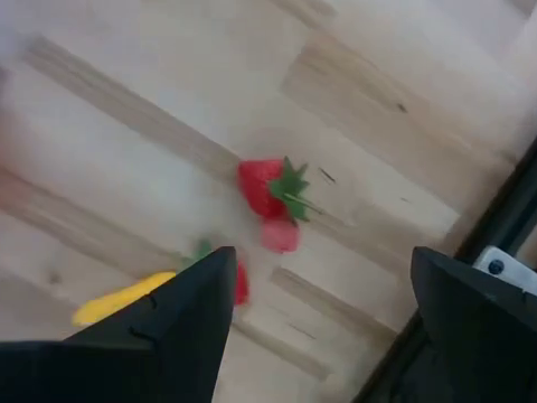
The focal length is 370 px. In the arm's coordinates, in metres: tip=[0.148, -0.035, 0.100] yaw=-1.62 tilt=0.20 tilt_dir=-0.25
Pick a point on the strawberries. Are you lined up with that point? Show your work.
Strawberries: at (271, 191)
Going straight down, the gripper lands at: (309, 200)
Offset right in the image ≈ -0.023 m
Offset up in the image ≈ 0.008 m
Image right, in the arm's axes = (cos(yaw), sin(yaw)) = (cos(-1.62), sin(-1.62)) = (-0.049, -0.999)
Image up, in the arm's axes = (-sin(yaw), cos(yaw)) = (0.999, -0.049)
Move = offset right × image right + offset up × image up = -0.023 × (-0.049, -0.999) + 0.008 × (0.999, -0.049) = (0.009, 0.023) m
Target = tip + move = (0.148, -0.035) + (0.009, 0.023) = (0.157, -0.012) m
Distance to move = √(0.009² + 0.023²) = 0.025 m
Lined up (within 0.02 m)? 0.025 ≥ 0.02, so no
